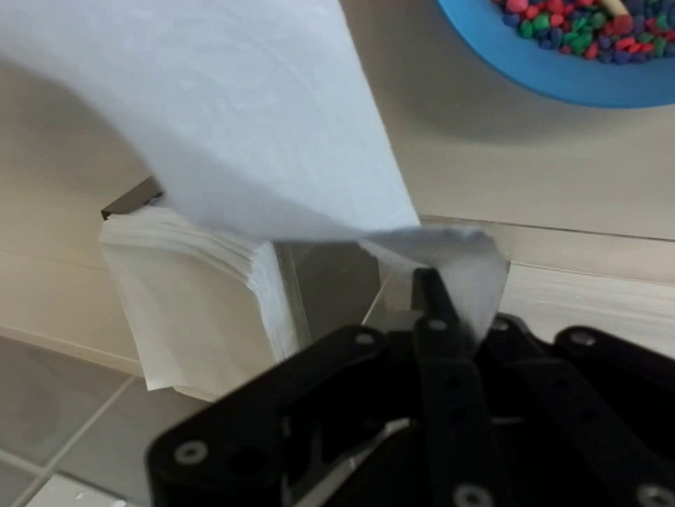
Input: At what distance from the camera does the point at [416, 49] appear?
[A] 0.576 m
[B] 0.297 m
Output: [B] 0.297 m
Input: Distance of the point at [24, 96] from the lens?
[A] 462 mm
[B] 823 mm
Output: [A] 462 mm
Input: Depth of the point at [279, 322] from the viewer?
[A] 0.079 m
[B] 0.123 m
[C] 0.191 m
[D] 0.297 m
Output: [D] 0.297 m
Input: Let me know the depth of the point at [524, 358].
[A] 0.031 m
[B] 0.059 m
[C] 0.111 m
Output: [C] 0.111 m
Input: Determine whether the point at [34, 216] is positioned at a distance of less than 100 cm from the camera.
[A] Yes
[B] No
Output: [A] Yes
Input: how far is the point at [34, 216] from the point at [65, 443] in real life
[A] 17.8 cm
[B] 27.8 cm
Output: [B] 27.8 cm
